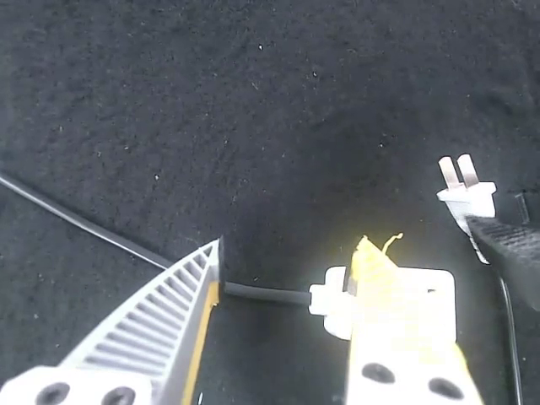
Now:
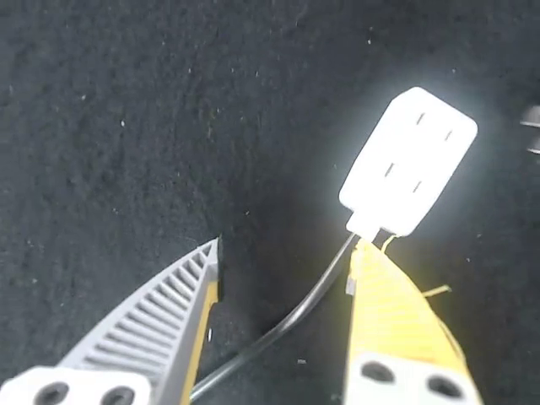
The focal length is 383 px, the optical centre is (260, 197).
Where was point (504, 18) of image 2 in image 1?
[496, 145]
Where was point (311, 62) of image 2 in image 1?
[331, 153]
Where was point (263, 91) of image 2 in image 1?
[287, 170]
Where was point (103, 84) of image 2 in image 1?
[146, 140]
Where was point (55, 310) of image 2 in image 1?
[50, 348]
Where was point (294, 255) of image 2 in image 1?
[294, 327]
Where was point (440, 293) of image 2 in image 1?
hidden
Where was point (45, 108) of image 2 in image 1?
[89, 151]
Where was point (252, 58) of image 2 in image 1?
[281, 141]
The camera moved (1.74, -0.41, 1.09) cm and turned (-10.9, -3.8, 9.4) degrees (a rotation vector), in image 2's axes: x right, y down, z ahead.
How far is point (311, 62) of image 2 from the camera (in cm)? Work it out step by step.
Same point in image 1: (331, 153)
Lens distortion: small
Without the rotation = (331, 153) rotated by (10.9, 3.8, -9.4) degrees = (347, 62)
Parallax in x = 347 - 311 = 36 px
Pixels from centre = 347 - 260 = 87 px
Depth = (focal length * move right - pixels from centre * move ahead) / parallax = (383 * 1.74 - 87 * 1.09) / 36 = (666.42 - 94.83) / 36 = 571.59 / 36 = 15.9 cm
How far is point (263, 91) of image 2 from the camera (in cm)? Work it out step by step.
Same point in image 1: (287, 170)
Lens distortion: small
Without the rotation = (287, 170) rotated by (10.9, 3.8, -9.4) degrees = (303, 88)
Parallax in x = 303 - 263 = 40 px
Pixels from centre = 303 - 260 = 43 px
Depth = (focal length * move right - pixels from centre * move ahead) / parallax = (383 * 1.74 - 43 * 1.09) / 40 = (666.42 - 46.87) / 40 = 619.55 / 40 = 15.5 cm
